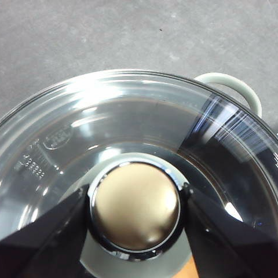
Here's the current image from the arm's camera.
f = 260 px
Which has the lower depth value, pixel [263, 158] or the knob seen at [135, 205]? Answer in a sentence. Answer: The nearer one is the knob seen at [135, 205].
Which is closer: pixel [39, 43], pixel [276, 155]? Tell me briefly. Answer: Pixel [276, 155], it seems.
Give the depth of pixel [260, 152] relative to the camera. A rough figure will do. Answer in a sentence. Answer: Its depth is about 20 cm.
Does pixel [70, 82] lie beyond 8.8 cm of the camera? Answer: Yep.
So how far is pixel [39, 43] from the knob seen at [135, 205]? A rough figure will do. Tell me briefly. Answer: Somewhere around 38 cm.
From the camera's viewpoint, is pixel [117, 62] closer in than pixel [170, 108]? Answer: Nope.
